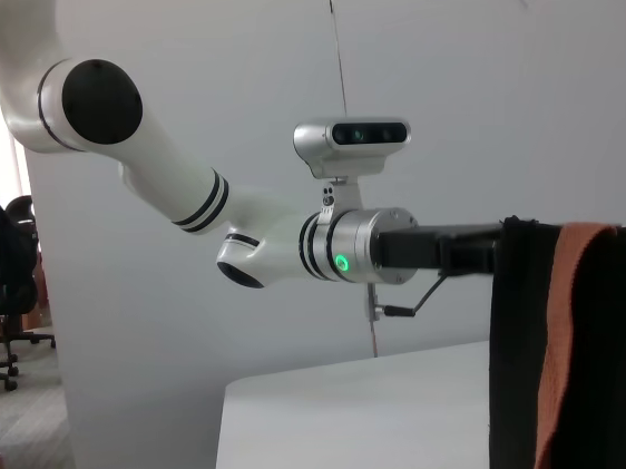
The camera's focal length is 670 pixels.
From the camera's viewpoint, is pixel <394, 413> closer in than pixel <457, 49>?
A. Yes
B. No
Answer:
A. Yes
